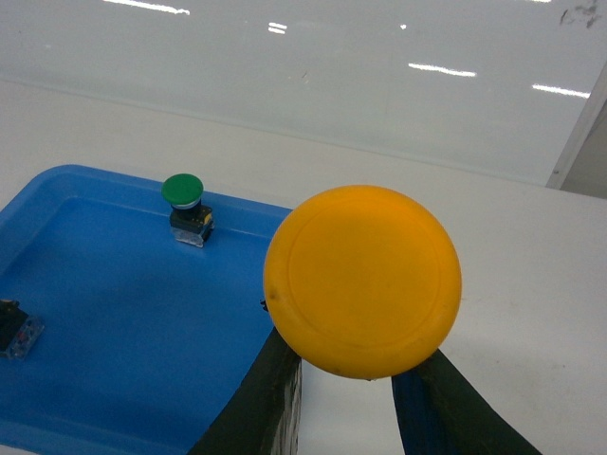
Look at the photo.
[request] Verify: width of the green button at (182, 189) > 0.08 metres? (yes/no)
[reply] no
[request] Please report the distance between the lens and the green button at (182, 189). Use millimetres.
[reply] 346 millimetres
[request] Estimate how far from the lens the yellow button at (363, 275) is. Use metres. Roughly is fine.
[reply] 0.07 metres
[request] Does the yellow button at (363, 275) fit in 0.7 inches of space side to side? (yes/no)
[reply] no
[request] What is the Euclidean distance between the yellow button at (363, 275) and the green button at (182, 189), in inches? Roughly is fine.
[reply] 12 inches
